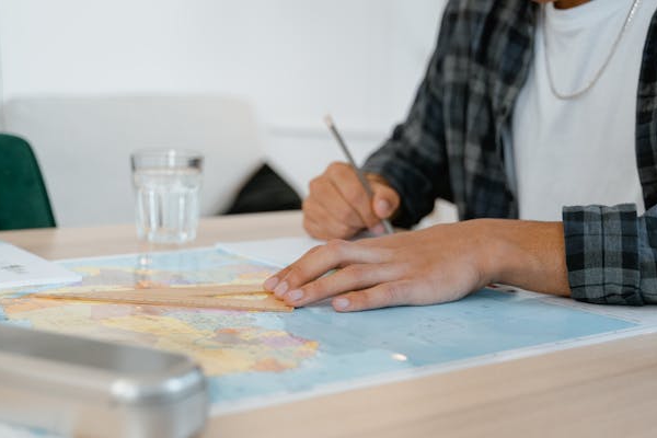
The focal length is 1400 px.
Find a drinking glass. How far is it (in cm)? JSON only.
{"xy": [166, 194], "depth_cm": 131.8}
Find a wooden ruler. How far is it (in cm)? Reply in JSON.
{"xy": [183, 297], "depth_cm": 98.8}
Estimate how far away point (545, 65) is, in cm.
148.6
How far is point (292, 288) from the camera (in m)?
1.00
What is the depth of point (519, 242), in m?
1.06
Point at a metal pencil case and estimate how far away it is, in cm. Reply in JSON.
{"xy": [37, 378], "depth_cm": 73.5}
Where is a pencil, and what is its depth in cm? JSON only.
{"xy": [356, 169], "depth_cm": 132.7}
